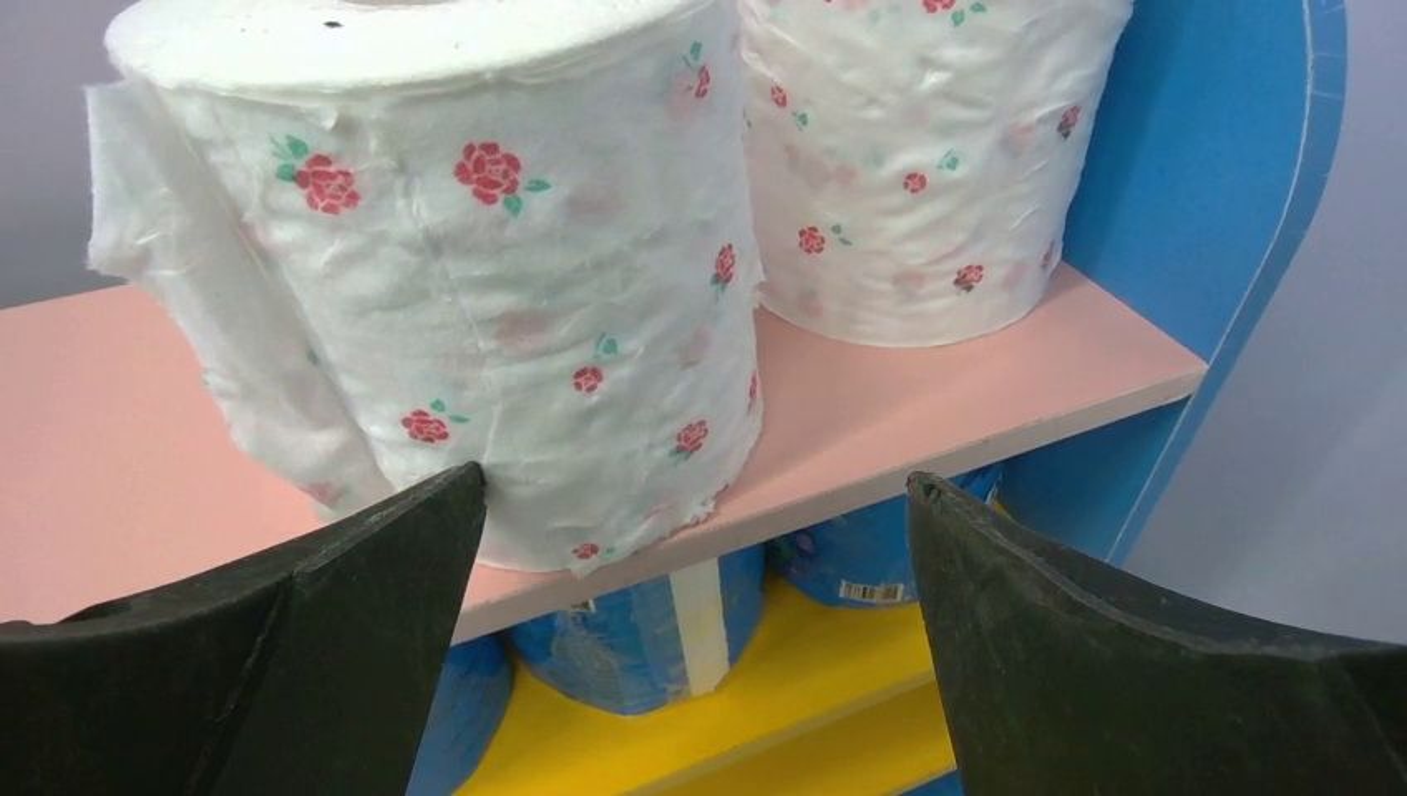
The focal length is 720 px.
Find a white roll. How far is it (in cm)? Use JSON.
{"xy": [467, 153], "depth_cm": 10.3}
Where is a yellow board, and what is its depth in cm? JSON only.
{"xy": [833, 659], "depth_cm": 28.9}
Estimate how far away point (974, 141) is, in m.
0.183
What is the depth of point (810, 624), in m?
0.300
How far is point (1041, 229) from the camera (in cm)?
21.3
